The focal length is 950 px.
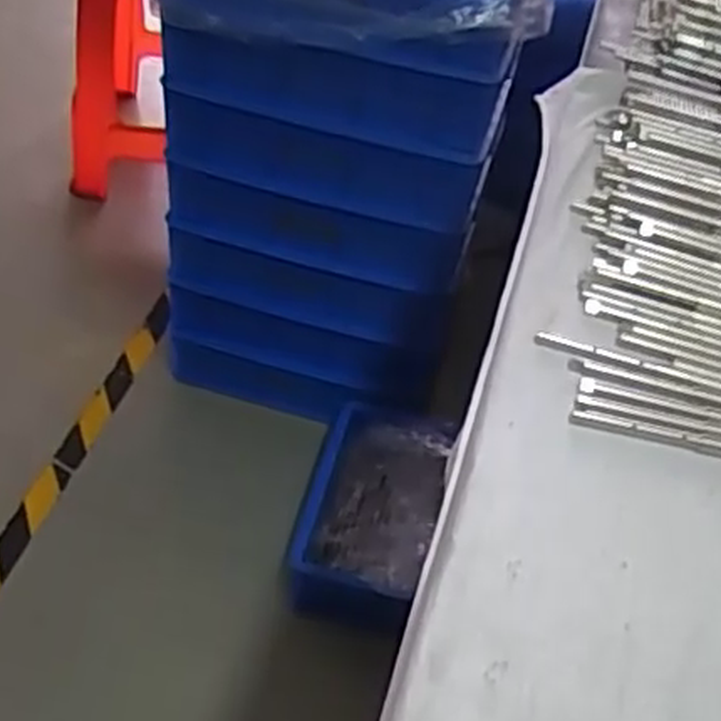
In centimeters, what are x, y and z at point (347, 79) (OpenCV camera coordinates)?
(-1.4, -31.7, 109.0)

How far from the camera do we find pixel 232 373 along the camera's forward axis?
1464 mm

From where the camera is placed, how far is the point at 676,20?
82.2 centimetres

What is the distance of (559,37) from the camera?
1.617 meters

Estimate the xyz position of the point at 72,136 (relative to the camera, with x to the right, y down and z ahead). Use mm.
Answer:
(-548, -426, 1843)

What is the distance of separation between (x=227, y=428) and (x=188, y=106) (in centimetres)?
49.7

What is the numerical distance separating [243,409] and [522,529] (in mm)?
1054

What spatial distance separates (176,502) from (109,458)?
14.2cm

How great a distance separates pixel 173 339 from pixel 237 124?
1.392ft

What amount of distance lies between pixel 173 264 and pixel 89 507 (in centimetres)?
36.0

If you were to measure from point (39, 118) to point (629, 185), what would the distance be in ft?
5.118

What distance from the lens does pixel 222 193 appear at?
123.8cm

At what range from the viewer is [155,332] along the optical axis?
1.545 m

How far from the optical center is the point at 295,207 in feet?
3.974

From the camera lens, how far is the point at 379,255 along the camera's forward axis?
1.227 metres

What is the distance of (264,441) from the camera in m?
1.421

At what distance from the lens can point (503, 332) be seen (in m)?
0.576

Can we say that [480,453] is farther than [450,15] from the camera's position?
No

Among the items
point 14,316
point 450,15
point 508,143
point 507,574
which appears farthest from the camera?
point 14,316

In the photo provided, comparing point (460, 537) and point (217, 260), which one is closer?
point (460, 537)

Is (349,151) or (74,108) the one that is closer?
(349,151)

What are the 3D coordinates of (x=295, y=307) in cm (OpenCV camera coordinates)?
(-9.0, -7.3, 133.5)

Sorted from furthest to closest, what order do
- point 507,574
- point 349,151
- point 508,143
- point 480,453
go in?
point 508,143 > point 349,151 > point 480,453 > point 507,574
